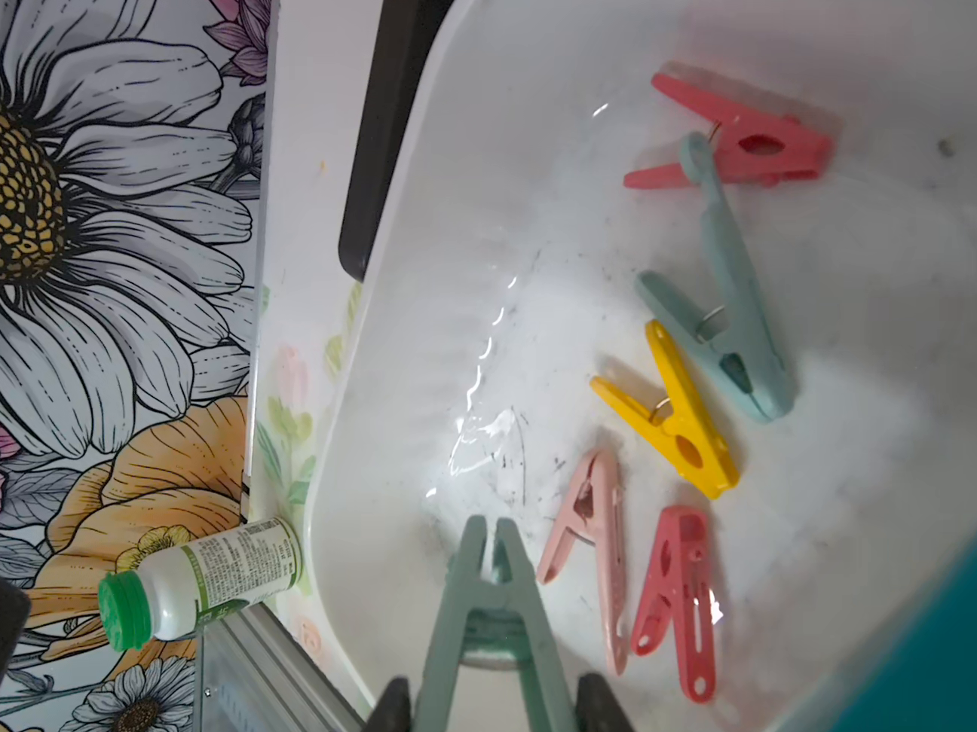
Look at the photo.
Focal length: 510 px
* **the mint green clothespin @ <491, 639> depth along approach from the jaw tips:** 0.3 in
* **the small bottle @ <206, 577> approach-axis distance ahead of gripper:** 6.5 in
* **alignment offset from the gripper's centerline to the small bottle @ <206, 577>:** 6.9 in left, then 5.2 in down
